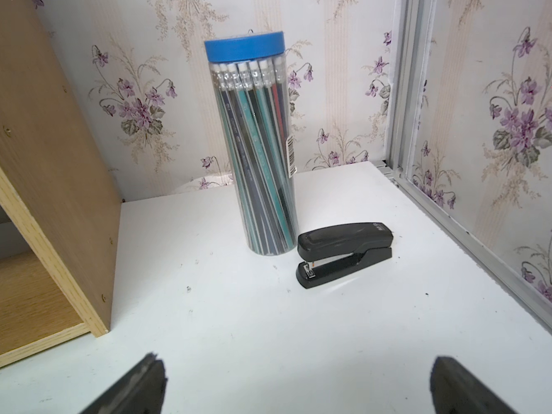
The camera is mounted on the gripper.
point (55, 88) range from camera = 33.7 cm
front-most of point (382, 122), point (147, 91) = point (147, 91)
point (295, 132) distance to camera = 50.1 cm
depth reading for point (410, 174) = 50.7 cm
